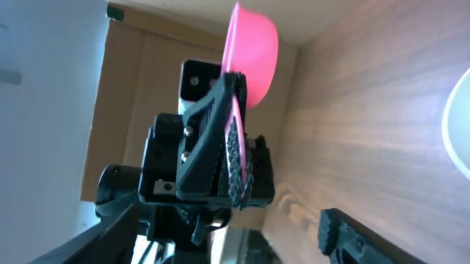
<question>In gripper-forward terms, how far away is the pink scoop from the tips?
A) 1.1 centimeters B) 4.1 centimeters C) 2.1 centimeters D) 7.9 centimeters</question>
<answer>D)</answer>
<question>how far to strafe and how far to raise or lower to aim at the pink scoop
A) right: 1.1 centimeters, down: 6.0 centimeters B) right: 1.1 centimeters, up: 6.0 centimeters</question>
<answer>B)</answer>
